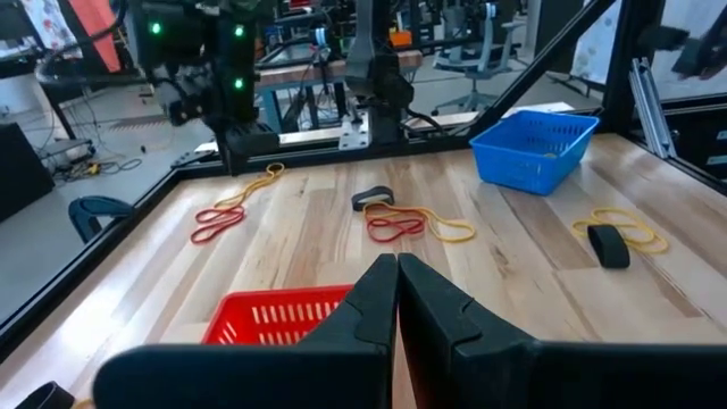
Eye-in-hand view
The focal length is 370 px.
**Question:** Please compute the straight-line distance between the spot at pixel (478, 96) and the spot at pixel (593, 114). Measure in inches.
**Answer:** 114.8

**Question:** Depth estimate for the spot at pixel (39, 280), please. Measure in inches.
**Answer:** 76.8

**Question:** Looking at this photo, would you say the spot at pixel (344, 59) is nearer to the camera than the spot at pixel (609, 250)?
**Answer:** no

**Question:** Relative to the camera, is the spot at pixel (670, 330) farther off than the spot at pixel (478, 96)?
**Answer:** no

